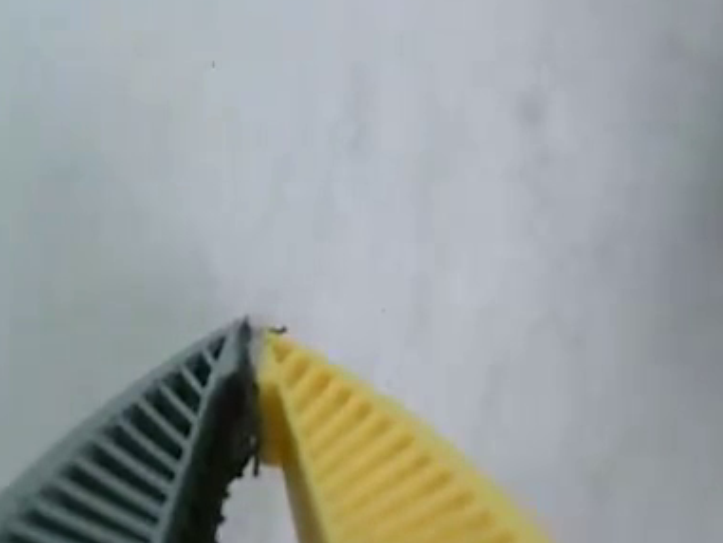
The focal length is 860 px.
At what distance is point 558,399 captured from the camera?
0.177 m

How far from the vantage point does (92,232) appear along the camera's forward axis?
7.94 inches

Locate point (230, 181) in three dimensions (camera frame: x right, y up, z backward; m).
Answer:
(-0.031, 0.021, -0.200)

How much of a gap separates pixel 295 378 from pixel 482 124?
9.5 centimetres

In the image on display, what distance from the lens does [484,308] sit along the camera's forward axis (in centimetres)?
18.4

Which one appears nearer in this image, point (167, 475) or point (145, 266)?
point (167, 475)

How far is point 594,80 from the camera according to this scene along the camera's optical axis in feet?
0.643

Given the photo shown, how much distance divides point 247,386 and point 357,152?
3.44 inches

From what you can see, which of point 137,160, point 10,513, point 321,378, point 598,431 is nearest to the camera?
point 10,513

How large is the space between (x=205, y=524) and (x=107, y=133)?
13.4 cm

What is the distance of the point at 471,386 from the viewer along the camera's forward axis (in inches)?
7.09

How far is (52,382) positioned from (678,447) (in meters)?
0.131

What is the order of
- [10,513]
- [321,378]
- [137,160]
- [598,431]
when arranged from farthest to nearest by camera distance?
[137,160] → [598,431] → [321,378] → [10,513]

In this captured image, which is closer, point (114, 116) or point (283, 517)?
point (283, 517)

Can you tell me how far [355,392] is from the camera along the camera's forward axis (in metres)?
0.117

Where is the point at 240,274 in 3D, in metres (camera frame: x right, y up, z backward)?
(-0.027, -0.001, -0.193)

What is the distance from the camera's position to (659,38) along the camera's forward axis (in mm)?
197

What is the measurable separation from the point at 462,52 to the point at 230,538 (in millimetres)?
119

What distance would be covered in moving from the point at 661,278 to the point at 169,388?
0.362 feet

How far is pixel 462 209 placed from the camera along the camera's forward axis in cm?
19.1

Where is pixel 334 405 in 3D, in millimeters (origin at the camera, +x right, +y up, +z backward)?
(-4, -18, -116)

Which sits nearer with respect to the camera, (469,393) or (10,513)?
(10,513)

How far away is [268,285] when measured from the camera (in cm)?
19.2
